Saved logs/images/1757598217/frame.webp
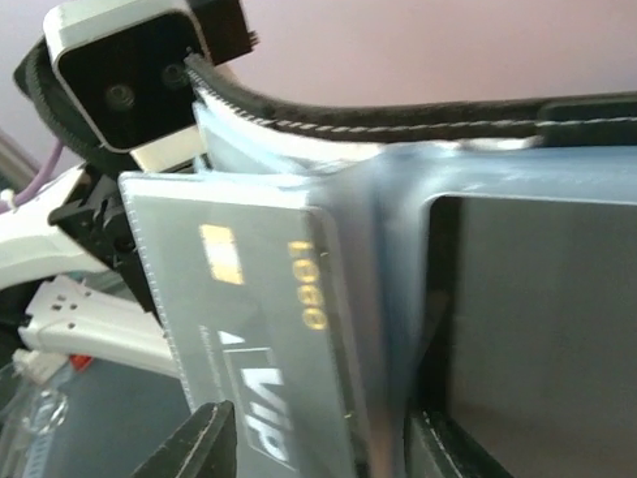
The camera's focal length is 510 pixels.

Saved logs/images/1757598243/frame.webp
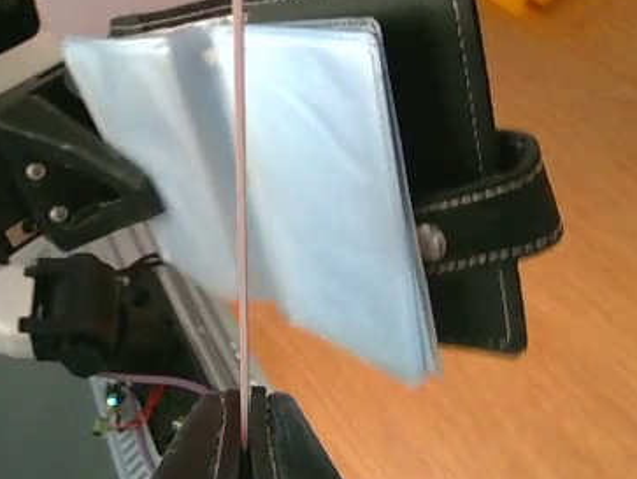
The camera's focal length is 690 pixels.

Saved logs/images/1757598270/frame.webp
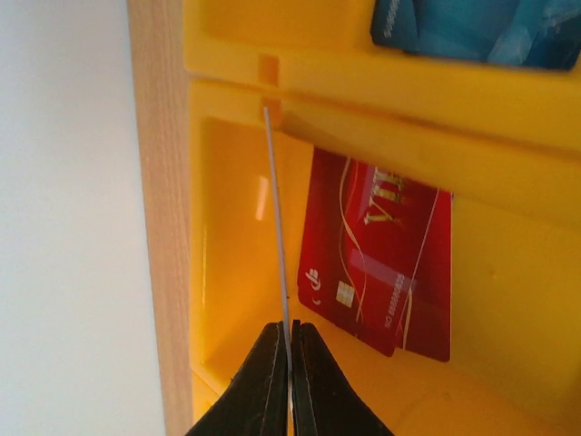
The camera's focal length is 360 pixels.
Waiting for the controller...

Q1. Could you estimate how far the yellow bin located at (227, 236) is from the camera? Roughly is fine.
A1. 0.13 metres

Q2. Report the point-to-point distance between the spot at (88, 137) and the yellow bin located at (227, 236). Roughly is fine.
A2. 0.19 metres

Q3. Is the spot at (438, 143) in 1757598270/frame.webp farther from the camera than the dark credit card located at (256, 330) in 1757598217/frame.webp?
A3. No

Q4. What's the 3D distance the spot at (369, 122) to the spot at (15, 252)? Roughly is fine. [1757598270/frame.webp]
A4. 0.28 metres

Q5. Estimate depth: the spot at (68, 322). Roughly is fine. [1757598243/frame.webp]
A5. 0.53 metres

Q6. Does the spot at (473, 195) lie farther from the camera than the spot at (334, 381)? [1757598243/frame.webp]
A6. No

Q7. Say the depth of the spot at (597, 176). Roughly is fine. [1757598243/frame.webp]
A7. 0.49 metres

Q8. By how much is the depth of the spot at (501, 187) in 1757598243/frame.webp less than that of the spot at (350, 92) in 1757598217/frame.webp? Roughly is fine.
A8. 0.50 metres

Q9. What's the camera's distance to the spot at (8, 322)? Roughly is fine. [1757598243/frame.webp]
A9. 0.52 metres

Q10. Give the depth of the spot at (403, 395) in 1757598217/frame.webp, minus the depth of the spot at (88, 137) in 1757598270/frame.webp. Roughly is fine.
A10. -0.16 metres

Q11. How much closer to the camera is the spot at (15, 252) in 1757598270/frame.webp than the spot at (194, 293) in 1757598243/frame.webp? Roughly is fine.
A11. 0.42 metres

